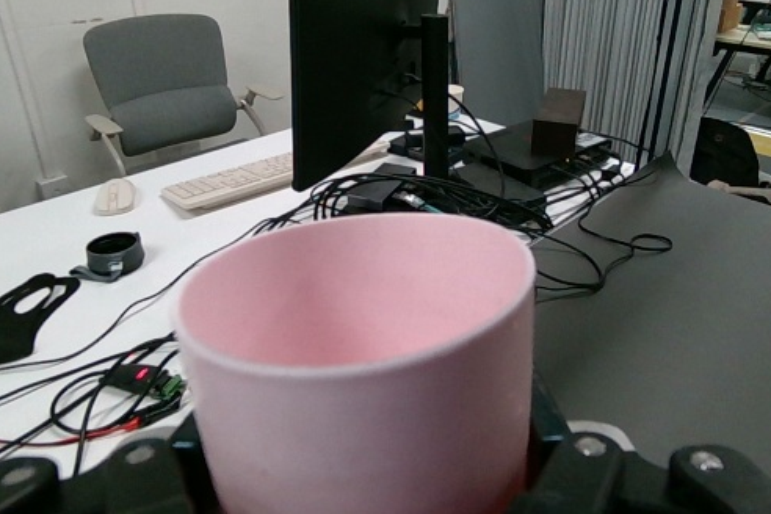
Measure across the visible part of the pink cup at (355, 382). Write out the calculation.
Physical size ≈ 5.8 cm
Edge pixels: (191, 382), (530, 382)
Apparent size = 530 − 191 = 339 px
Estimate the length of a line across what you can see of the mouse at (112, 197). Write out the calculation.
Physical size ≈ 6.8 cm
Edge pixels: (96, 197), (135, 197)
Apparent size = 135 − 96 = 39 px
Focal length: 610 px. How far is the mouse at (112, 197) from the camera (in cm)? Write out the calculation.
Depth = focal length × physical size / apparent size = 610 × 6.8 / 39 = 106.4 cm
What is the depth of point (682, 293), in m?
0.82
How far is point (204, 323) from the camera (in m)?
0.12
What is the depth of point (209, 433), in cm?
10.3
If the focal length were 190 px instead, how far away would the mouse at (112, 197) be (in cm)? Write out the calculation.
Depth = focal length × physical size / apparent size = 190 × 6.8 / 39 = 33.1 cm
